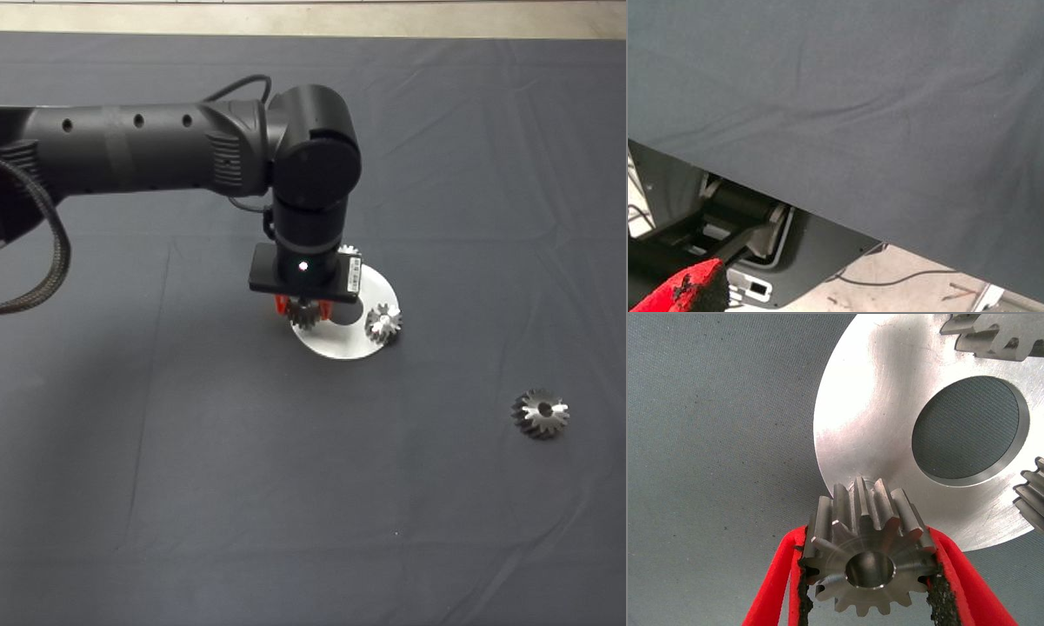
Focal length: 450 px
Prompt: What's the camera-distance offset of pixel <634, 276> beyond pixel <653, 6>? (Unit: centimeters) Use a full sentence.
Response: Pixel <634, 276> is farther from the camera than pixel <653, 6> by 26.6 centimeters.

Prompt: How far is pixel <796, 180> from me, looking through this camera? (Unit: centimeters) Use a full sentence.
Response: In camera coordinates, pixel <796, 180> has a depth of 31.5 centimeters.

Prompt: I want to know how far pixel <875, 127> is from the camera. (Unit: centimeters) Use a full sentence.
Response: Pixel <875, 127> is at a depth of 29.2 centimeters.

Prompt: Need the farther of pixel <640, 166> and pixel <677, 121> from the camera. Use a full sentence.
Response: Of pixel <640, 166> and pixel <677, 121>, the more remote from the camera is pixel <640, 166>.

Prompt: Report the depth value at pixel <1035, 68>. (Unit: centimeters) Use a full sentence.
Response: The camera is separated from pixel <1035, 68> by 25.9 centimeters.

